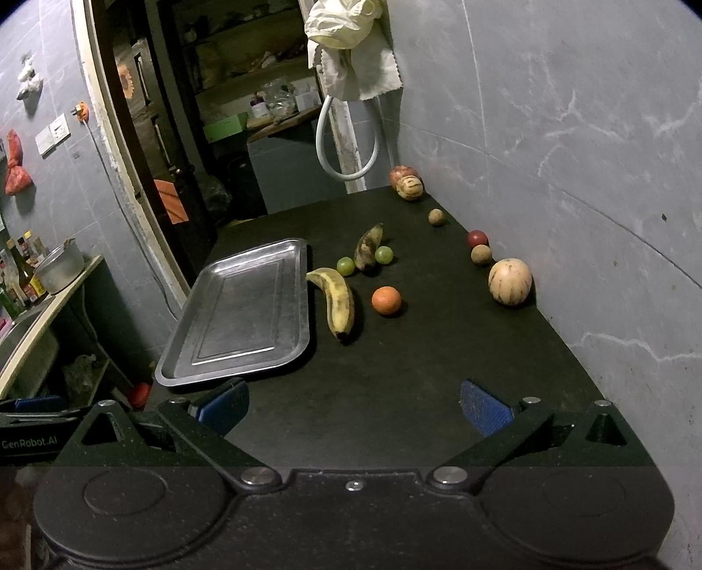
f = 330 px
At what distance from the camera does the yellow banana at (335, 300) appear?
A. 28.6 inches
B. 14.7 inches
B
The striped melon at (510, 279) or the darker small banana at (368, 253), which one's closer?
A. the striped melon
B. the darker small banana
A
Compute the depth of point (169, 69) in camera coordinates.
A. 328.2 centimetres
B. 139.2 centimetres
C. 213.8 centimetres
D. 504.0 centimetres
B
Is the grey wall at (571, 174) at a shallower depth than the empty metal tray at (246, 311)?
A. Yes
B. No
A
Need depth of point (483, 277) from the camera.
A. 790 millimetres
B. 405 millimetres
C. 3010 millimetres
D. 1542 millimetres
B
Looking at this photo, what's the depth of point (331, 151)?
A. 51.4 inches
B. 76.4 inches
A
